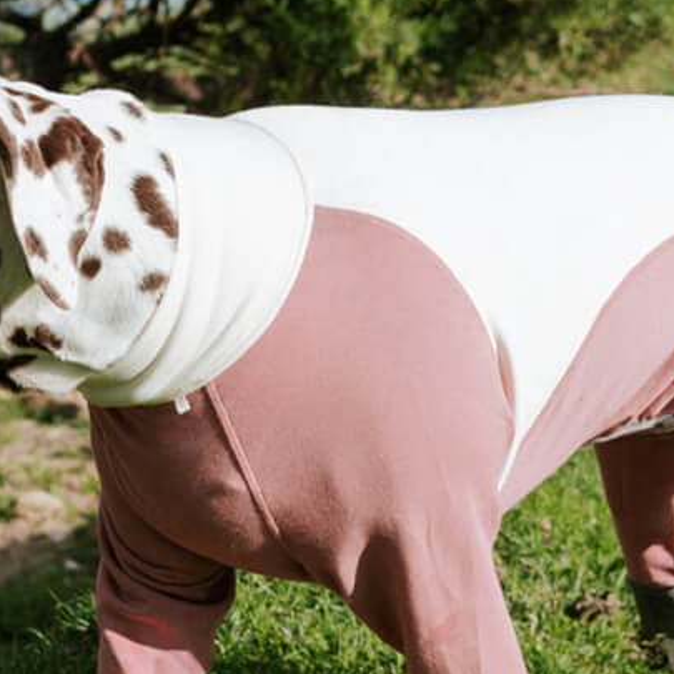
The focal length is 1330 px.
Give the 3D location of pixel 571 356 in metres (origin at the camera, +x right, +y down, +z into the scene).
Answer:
(0.43, 0.04, 2.46)

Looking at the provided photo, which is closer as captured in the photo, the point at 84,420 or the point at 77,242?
the point at 77,242

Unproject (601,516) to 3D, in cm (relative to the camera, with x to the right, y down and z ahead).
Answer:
(102, 70, 512)

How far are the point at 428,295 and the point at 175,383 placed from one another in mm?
441

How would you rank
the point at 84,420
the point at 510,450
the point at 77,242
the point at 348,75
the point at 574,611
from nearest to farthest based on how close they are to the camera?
the point at 77,242, the point at 510,450, the point at 574,611, the point at 84,420, the point at 348,75

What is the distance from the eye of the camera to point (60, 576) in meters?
5.56

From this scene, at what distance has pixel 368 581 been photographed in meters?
2.23

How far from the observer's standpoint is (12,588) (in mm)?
5533

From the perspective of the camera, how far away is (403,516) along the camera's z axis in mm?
2147

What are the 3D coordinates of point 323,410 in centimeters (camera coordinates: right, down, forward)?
(-2, 12, 211)

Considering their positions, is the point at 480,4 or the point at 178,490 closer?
the point at 178,490

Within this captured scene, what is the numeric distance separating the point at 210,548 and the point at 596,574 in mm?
2514

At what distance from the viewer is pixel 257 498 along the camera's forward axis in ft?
7.10

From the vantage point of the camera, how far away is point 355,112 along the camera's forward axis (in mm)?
2536

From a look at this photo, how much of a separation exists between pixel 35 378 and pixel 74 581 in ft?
10.8

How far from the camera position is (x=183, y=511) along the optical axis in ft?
7.42

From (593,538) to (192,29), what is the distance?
30.0 ft

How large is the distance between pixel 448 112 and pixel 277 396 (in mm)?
752

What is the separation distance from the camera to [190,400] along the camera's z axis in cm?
216

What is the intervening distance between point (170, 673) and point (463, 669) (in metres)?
0.61

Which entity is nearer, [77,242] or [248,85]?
[77,242]

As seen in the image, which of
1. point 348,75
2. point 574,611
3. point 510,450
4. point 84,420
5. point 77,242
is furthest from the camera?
point 348,75

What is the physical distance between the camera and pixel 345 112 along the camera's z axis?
2.50m
